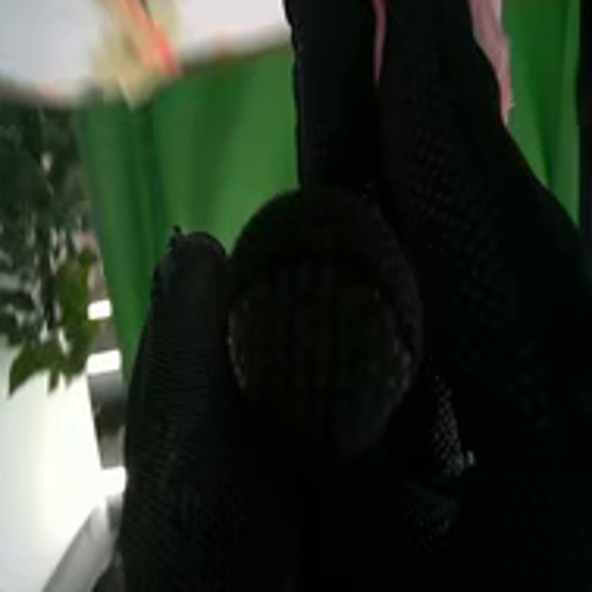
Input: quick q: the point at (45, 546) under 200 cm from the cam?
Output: no
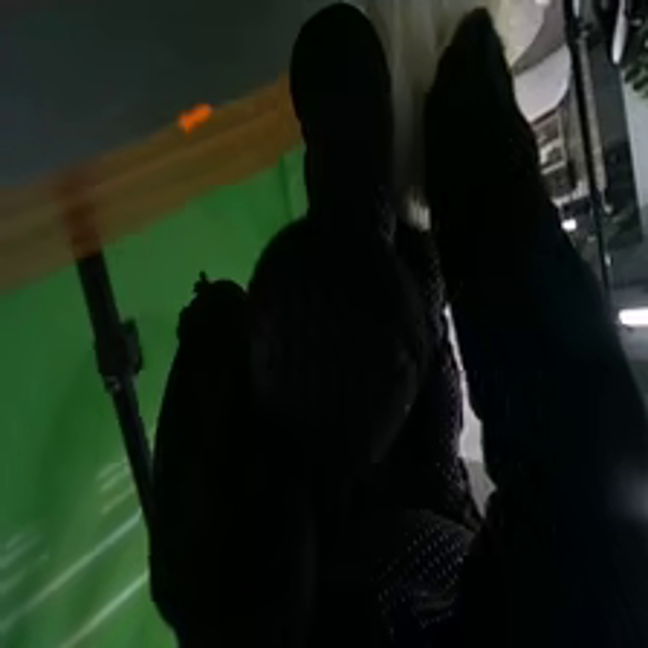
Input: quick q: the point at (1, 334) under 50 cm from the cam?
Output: no
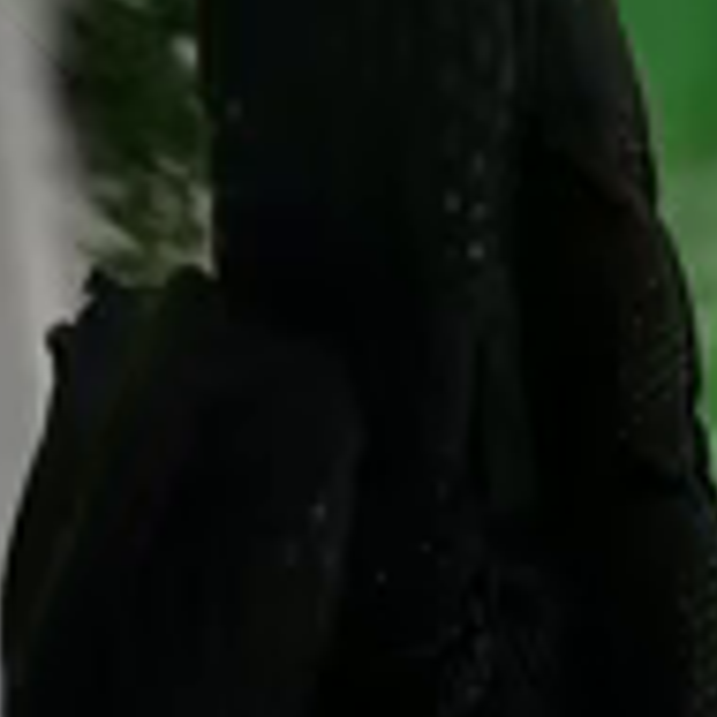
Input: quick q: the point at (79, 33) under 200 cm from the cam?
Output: no
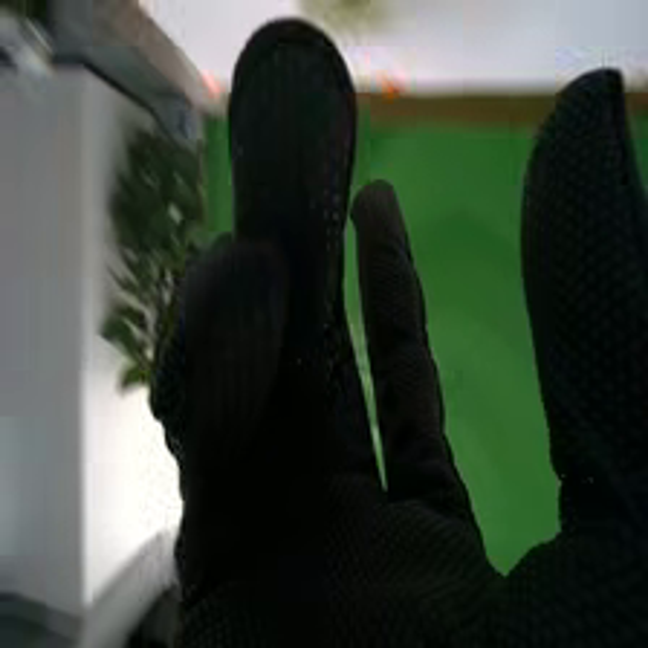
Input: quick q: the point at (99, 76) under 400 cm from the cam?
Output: yes
